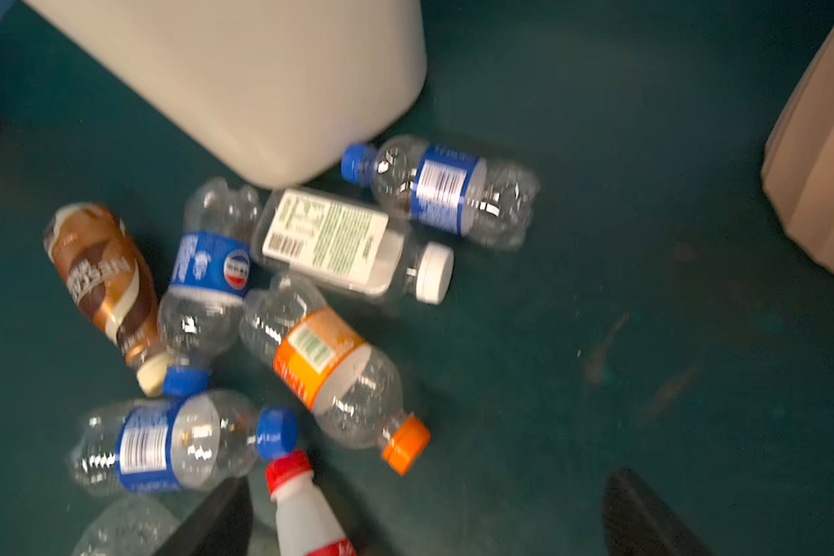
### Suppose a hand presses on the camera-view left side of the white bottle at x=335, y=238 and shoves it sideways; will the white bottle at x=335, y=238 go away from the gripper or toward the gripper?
Toward the gripper.

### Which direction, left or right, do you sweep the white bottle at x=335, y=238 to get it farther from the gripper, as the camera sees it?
Left.

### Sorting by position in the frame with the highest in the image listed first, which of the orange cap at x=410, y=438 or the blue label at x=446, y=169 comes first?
The blue label.

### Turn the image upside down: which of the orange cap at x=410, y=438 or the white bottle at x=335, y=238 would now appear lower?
The white bottle.

